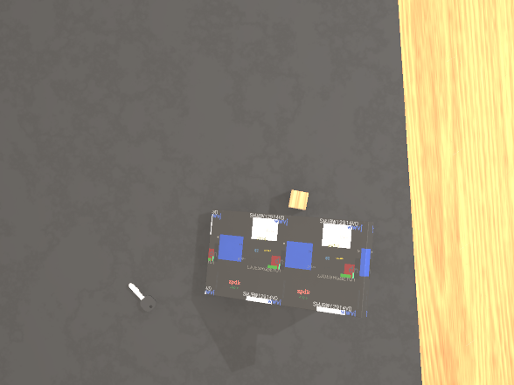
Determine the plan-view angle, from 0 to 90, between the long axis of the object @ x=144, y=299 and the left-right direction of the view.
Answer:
Approx. 46 deg
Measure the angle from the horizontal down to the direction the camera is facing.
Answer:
Approx. 87 deg
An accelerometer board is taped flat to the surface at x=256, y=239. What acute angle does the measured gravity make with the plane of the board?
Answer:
Approx. 61 deg
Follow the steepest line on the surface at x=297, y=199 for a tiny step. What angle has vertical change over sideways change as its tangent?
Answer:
Approx. 0 deg
